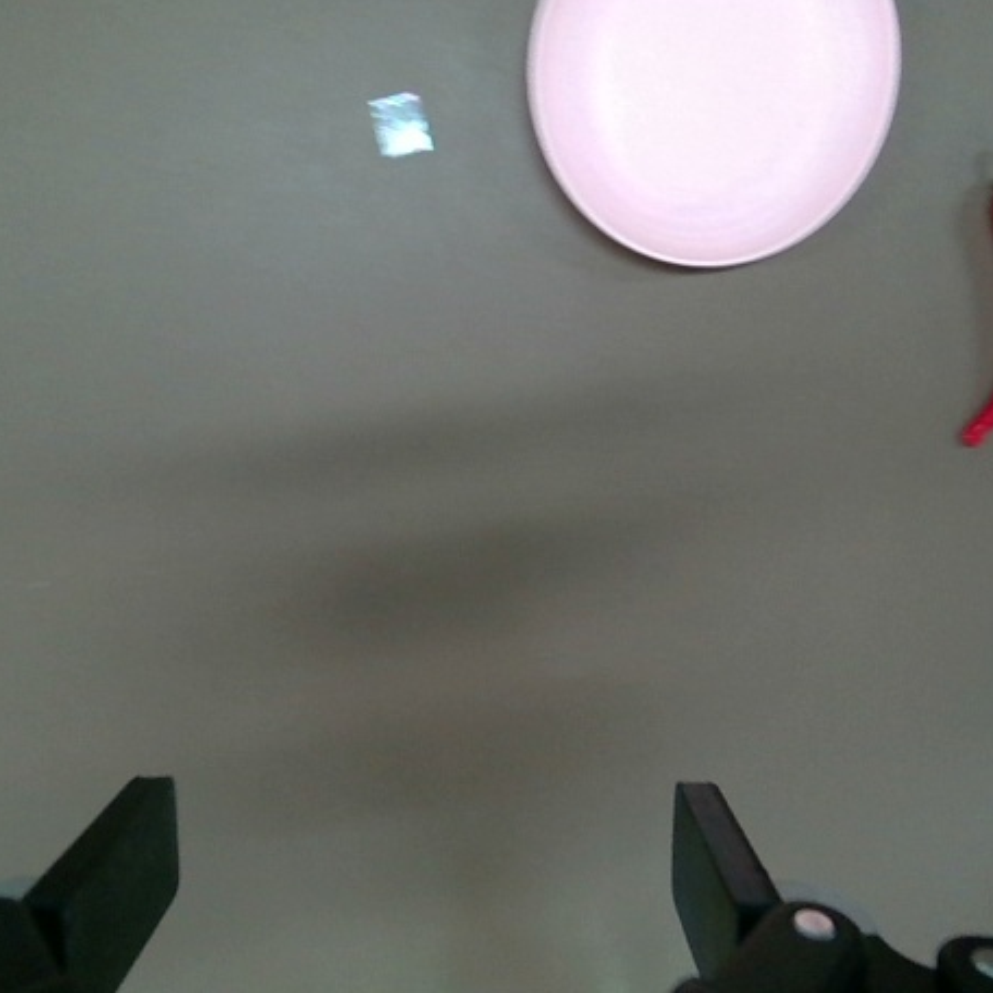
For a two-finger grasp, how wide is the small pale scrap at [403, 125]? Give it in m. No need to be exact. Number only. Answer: 0.03
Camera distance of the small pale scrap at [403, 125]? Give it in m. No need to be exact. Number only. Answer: 0.46
